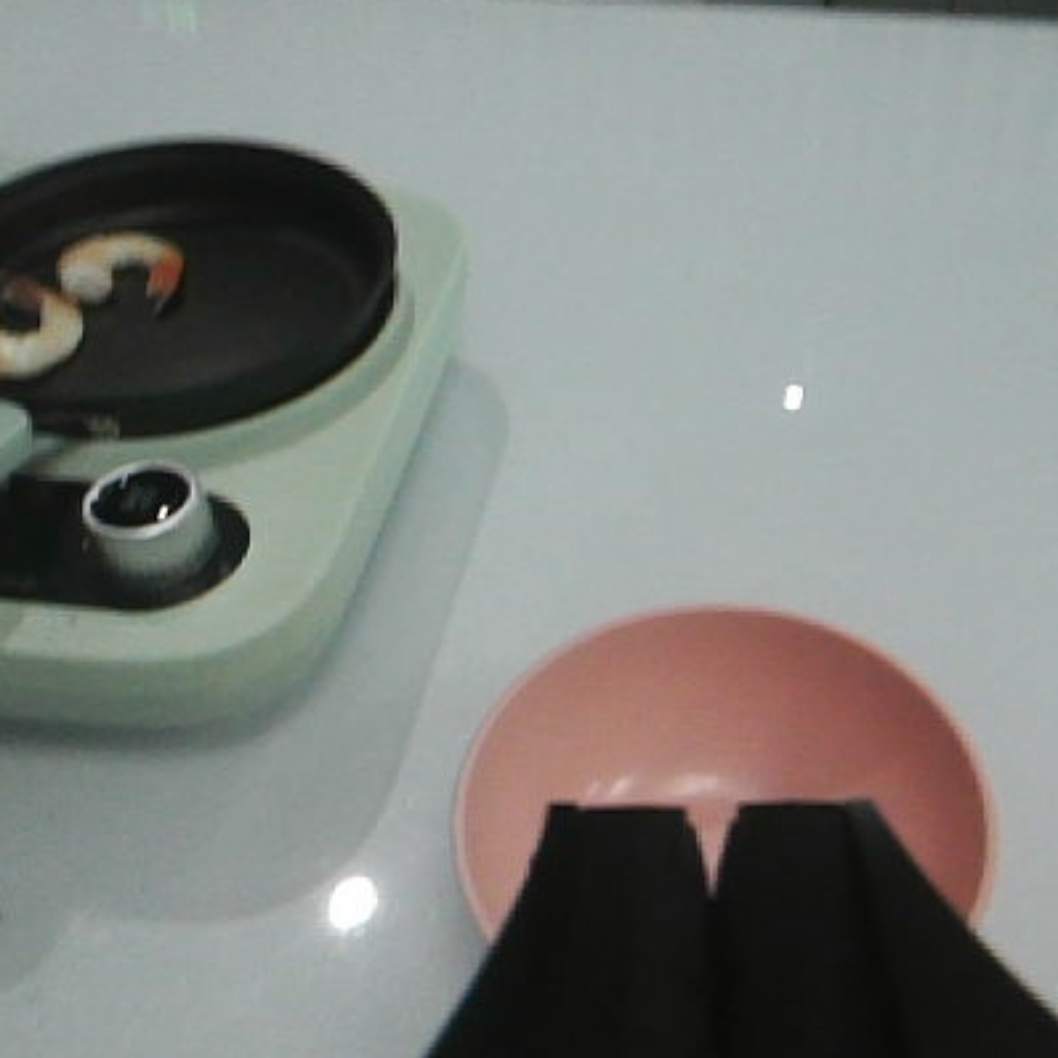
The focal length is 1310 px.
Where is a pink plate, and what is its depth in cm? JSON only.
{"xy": [705, 711], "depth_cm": 38.2}
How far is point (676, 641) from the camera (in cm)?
37.7
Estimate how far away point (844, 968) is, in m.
0.090
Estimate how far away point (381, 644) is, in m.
0.444
